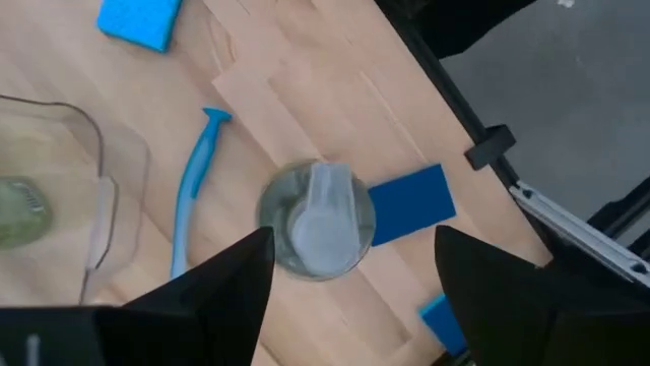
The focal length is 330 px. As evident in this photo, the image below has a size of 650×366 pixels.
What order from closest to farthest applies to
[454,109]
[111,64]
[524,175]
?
[111,64] → [454,109] → [524,175]

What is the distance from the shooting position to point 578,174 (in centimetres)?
44.9

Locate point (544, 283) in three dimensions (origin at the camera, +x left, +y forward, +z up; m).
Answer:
(-0.045, 0.067, -0.020)

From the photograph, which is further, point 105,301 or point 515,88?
point 515,88

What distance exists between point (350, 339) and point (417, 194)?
0.182 m

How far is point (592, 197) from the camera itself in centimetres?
44.1

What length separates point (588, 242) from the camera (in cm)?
33.5

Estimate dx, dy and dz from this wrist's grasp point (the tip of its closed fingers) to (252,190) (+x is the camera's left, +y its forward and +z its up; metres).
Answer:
(0.091, 0.244, 0.014)

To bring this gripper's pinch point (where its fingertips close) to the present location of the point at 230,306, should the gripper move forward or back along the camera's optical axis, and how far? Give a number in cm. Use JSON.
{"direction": "back", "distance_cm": 4.1}

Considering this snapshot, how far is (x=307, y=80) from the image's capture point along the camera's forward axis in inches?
13.97

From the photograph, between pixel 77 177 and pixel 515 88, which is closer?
pixel 77 177

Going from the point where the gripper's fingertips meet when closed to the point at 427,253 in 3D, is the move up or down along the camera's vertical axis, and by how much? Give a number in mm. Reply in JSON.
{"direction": "down", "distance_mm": 60}

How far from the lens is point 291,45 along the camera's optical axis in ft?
1.151

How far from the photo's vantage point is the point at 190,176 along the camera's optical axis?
1.063 feet

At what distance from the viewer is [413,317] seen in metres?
0.385

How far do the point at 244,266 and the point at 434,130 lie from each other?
1.119ft

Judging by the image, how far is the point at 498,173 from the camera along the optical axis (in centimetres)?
38.7

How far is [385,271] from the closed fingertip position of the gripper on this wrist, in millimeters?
285

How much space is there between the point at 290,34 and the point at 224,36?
0.226 feet

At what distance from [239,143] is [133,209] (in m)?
0.129

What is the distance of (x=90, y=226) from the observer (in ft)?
1.100

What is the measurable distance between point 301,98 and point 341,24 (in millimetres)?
92

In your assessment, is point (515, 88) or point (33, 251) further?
point (515, 88)

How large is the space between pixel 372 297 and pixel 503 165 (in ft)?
0.715

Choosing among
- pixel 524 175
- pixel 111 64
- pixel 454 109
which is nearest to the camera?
pixel 111 64

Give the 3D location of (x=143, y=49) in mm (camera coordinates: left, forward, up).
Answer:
(187, 332, 139)

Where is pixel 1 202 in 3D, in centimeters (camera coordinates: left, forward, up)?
(28.3, 28.3, -1.4)
